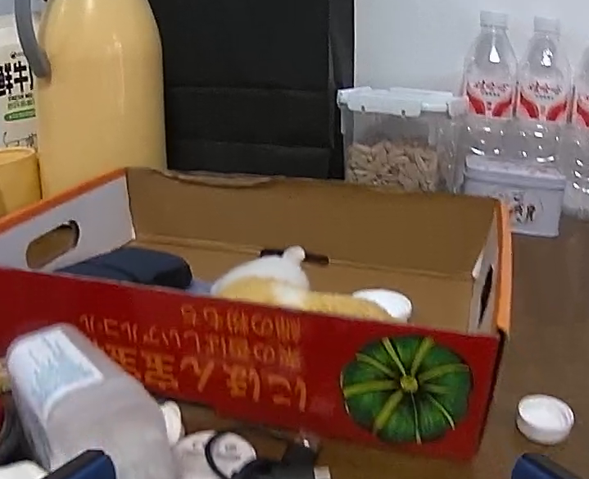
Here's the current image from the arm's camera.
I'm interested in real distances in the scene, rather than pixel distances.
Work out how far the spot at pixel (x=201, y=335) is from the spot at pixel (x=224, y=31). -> 45.9 centimetres
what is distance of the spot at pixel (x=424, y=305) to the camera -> 42.4 centimetres
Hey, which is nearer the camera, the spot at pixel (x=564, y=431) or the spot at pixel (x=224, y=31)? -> The spot at pixel (x=564, y=431)
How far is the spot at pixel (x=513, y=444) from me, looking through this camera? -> 27.5 centimetres
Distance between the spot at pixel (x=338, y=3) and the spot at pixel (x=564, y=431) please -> 49.6 centimetres
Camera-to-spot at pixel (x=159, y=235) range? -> 54.1 centimetres
